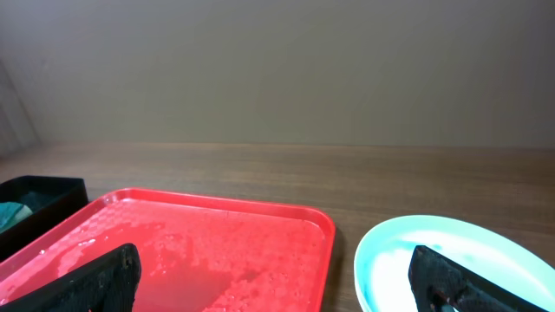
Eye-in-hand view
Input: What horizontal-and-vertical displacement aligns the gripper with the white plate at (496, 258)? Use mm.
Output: Needs 229 mm right and 147 mm down to point at the white plate at (496, 258).
